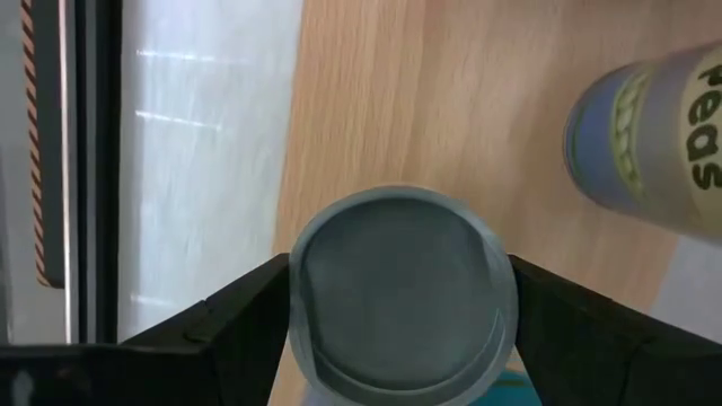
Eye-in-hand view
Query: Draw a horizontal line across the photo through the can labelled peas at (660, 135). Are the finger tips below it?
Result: yes
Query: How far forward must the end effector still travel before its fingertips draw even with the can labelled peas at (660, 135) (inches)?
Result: 0.5
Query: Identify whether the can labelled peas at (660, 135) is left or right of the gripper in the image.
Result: right
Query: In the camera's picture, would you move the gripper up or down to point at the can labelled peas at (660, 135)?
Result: up
